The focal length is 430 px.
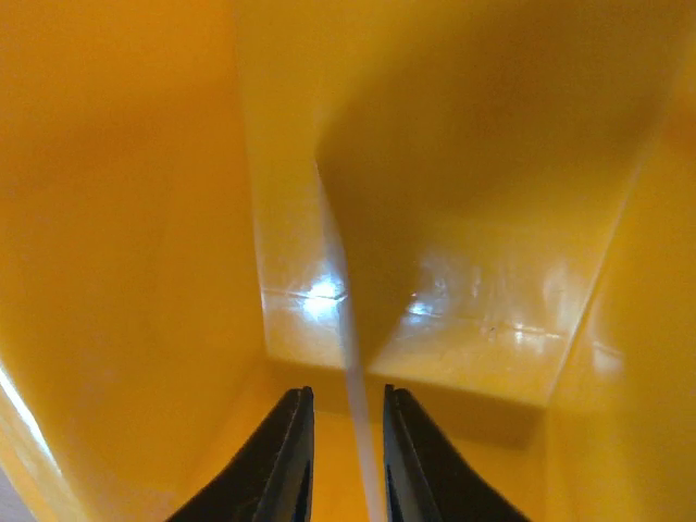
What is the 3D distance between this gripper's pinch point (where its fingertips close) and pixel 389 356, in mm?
49

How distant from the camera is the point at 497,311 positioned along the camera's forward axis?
12.5cm

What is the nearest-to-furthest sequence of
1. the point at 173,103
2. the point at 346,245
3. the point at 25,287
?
the point at 25,287 → the point at 173,103 → the point at 346,245

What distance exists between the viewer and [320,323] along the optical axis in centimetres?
14.3

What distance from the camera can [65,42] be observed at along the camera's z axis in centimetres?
7.4

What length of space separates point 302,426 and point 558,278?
7.8 centimetres

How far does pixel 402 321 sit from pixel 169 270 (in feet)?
0.230

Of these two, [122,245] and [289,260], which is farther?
[289,260]

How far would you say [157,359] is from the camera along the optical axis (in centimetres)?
10.8

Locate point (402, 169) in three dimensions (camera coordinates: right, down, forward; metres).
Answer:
(0.015, -0.023, 0.110)

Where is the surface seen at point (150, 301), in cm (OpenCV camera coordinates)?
(-4.7, 1.1, 10.3)

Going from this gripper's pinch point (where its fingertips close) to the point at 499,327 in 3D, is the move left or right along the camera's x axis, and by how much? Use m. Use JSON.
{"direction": "right", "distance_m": 0.046}

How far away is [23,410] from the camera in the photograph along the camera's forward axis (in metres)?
0.076

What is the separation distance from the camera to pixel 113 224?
0.090 m

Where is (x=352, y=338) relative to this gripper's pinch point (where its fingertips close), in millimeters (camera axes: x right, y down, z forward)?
(2, -7, 47)

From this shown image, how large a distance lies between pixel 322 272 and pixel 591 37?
8.9 cm

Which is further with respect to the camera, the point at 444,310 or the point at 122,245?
the point at 444,310

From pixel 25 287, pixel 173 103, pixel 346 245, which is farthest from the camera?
pixel 346 245

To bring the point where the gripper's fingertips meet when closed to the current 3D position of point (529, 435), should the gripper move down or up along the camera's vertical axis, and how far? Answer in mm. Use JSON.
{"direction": "down", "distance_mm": 26}

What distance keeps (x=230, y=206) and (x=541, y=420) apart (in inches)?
4.67

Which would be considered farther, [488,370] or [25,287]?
[488,370]

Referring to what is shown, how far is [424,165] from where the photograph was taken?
0.357ft

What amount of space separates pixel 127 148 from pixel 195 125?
0.064 feet

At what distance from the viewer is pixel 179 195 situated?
0.105m

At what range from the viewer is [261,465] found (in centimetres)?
6.1

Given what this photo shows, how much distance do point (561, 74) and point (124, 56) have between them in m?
0.091

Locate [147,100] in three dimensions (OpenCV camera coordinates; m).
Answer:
(-0.042, -0.034, 0.090)
